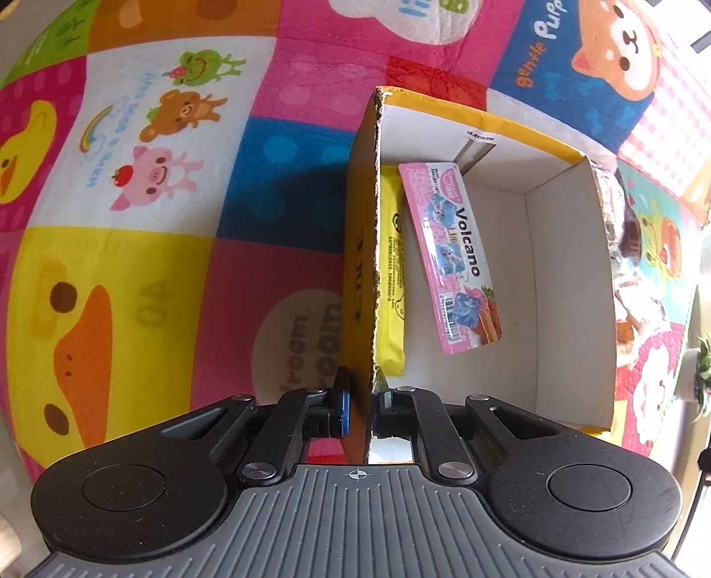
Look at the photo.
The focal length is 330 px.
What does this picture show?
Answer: A gripper is positioned at the edge of an open cardboard box that holds a couple of packets, on a colourful cartoon mat.
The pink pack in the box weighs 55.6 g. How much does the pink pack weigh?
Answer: 55.6 g
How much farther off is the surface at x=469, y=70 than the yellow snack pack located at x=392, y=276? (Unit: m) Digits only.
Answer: 0.056
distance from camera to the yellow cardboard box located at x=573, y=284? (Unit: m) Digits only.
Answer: 0.187
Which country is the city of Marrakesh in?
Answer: Marrakesh is in Morocco.
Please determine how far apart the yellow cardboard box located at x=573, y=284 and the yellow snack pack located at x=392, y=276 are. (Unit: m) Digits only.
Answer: 0.122
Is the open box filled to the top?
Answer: No, it's mostly empty.
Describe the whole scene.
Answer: An open box with a white inside and yellow edges sits on a bright patchwork mat printed with cartoon animals. Inside it are a pink pack and a narrow yellow pack. A black gripper reaches in from the bottom of the view, and some clear plastic packaging lies to the right of the box.
